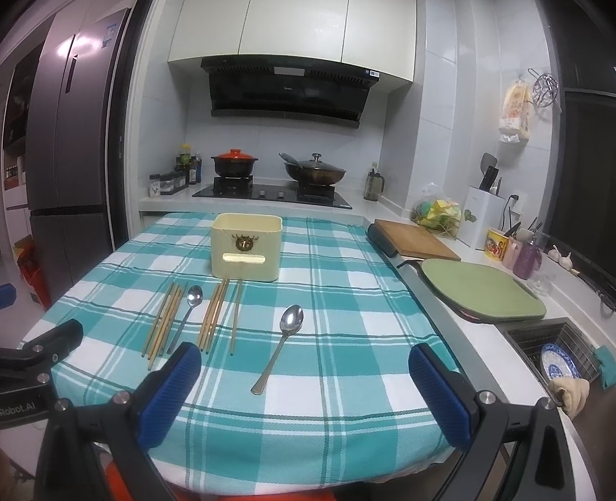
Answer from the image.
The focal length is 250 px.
Q1. Distance of the green cutting board @ x=482, y=291 from the lens? Give it in centimetres.
A1. 49.6 centimeters

Q2. Is the wooden board @ x=414, y=241 or is the spot at pixel x=467, y=162 the farther one from the camera?
A2. the spot at pixel x=467, y=162

Q3. Which is the closer of the two, the cream utensil box @ x=245, y=246 or the small metal spoon @ x=186, y=315?
A3. the small metal spoon

Q4. Please determine how far apart the teal checked tablecloth @ x=349, y=415 and the green cutting board @ x=482, y=291 are. Give it in centimetres.
A4. 44.5 centimeters

Q5. Roughly how much farther back than the teal checked tablecloth @ x=349, y=415 is the larger metal spoon @ x=281, y=344? Give it in centimetres.
A5. 11.7 centimeters

Q6. Which is farther out, the spot at pixel x=346, y=286 or the spot at pixel x=154, y=175?
A6. the spot at pixel x=154, y=175

Q7. distance the wooden board @ x=414, y=241 and the cream utensil box @ x=245, y=246
Give it in centimetres.
A7. 51.7 centimeters

